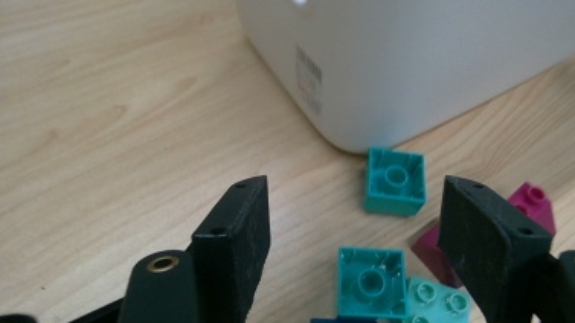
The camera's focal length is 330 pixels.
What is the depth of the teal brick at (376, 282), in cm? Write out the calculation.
Actual size ≈ 3.2 cm
Opposite edges: (338, 281), (407, 284)
Size in pixels = √((407 - 338)² + (284 - 281)²) = 69 px
Distance from the camera = focal length × actual size / size in pixels = 330 × 3.2 / 69 = 15.3 cm
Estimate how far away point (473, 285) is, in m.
0.085
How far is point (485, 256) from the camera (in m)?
0.079
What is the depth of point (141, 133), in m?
0.212
